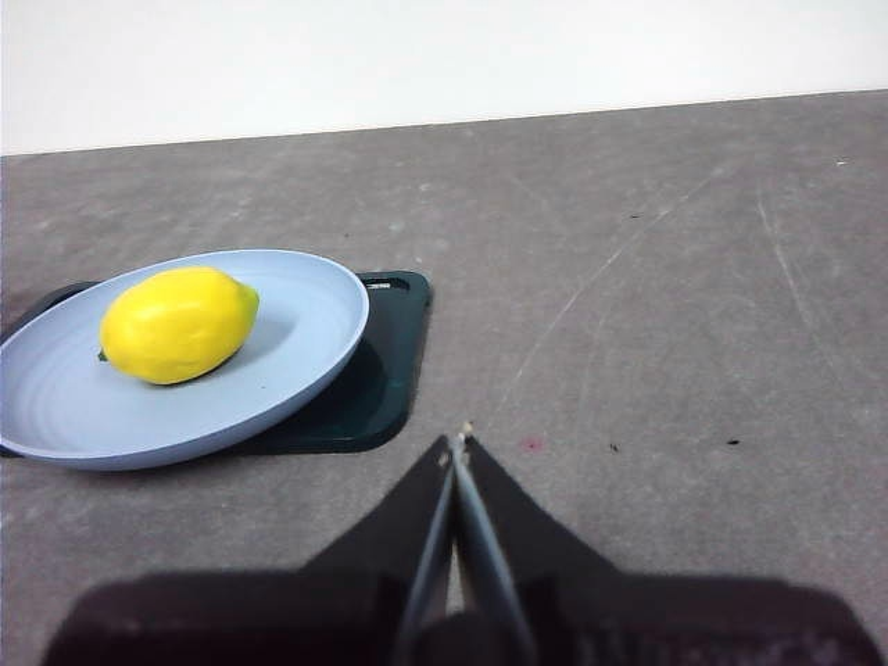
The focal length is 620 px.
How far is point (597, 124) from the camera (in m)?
0.68
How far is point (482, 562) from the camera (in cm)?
9.6
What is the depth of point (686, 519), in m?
0.25
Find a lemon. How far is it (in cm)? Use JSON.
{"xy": [183, 319], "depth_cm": 31.3}
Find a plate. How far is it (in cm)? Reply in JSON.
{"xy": [75, 412], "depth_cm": 31.9}
